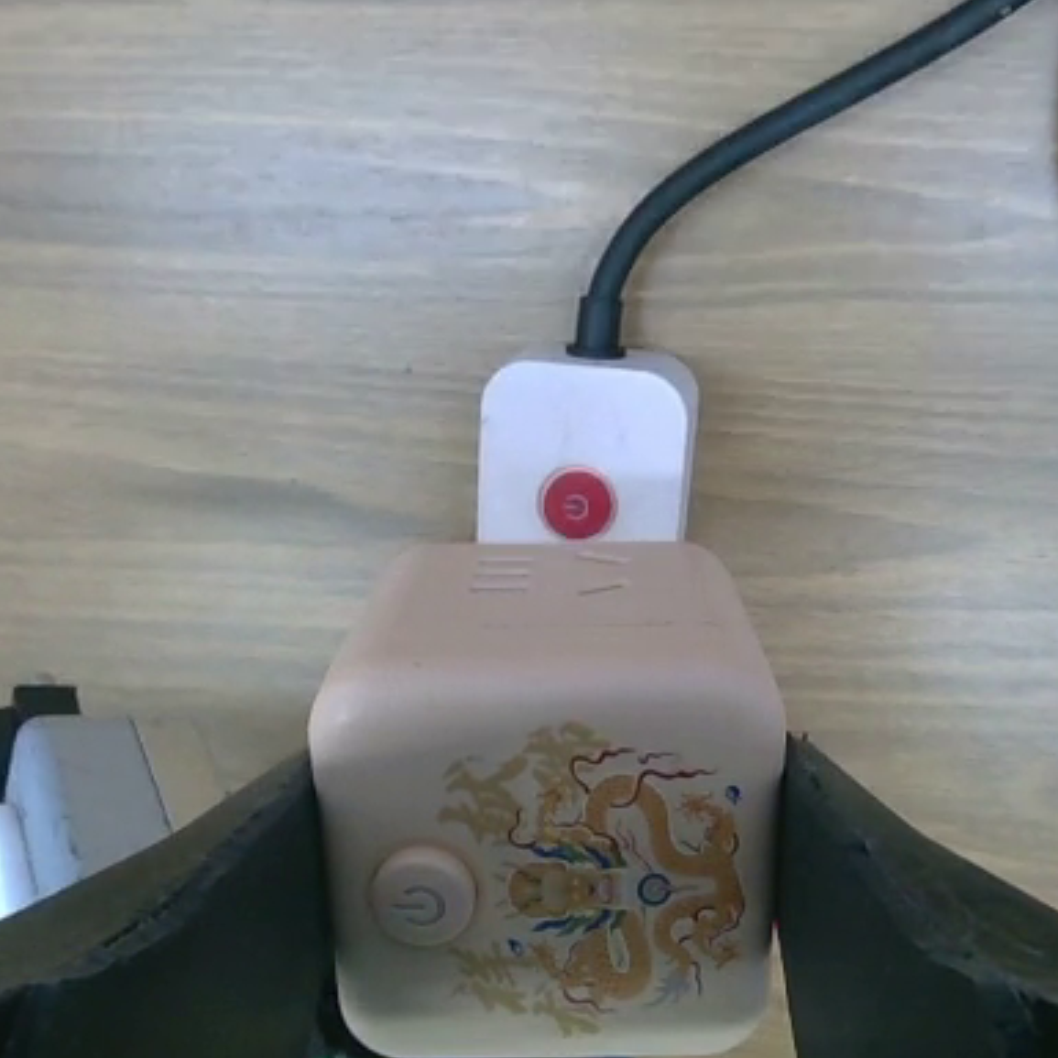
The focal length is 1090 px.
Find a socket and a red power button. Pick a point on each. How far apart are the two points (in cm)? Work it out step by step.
Socket: at (583, 435), depth ≈ 22.7 cm
Red power button: at (578, 504), depth ≈ 23.2 cm
Offset in the image plane ≈ 1.4 cm
Depth offset = 23.2 - 22.7 = 0.5 cm
Total distance = √(offset in the image plane² + depth offset²) = √(1.4² + 0.5²) = 1.5 cm
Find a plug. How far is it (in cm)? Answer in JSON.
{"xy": [548, 897], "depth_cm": 11.8}
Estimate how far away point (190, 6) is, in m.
0.237
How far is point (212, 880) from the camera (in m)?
0.098
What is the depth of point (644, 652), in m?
0.123
